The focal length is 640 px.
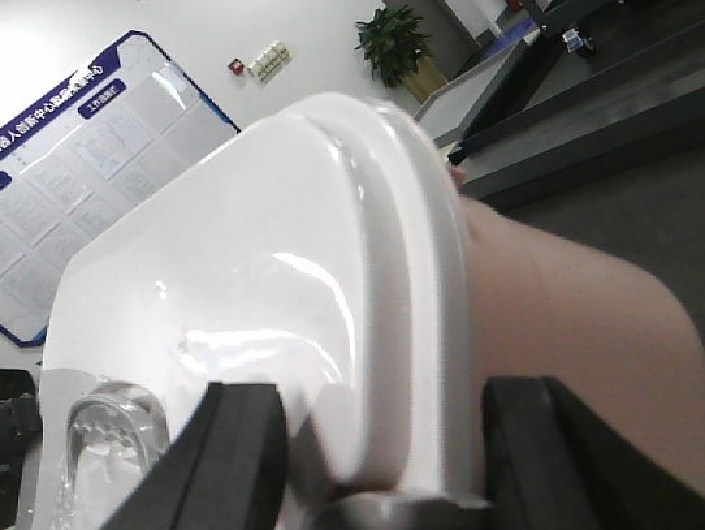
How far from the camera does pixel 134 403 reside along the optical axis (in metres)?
0.186

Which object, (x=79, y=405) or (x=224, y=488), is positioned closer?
(x=224, y=488)

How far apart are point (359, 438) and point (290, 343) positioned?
0.046m

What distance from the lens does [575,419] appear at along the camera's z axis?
3.82 inches

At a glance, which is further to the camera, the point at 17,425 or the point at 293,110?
the point at 17,425

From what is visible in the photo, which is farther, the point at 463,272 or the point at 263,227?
the point at 263,227

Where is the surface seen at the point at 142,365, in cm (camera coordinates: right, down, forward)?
(-6.4, 3.1, 20.0)

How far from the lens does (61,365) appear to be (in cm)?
24.2

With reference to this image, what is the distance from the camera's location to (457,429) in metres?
0.108

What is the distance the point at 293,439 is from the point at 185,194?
0.116m

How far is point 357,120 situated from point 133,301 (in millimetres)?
120

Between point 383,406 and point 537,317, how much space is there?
5.1cm

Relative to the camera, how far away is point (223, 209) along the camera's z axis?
0.620ft

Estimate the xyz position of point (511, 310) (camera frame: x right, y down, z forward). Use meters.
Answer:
(0.034, 0.010, 0.135)

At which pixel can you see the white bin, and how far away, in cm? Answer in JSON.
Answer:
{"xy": [282, 275], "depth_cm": 15.8}

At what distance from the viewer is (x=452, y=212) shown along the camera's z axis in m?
0.129

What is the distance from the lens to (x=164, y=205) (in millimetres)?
226

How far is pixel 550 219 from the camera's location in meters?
1.017

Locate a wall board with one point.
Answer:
(74, 156)

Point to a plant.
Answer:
(394,39)
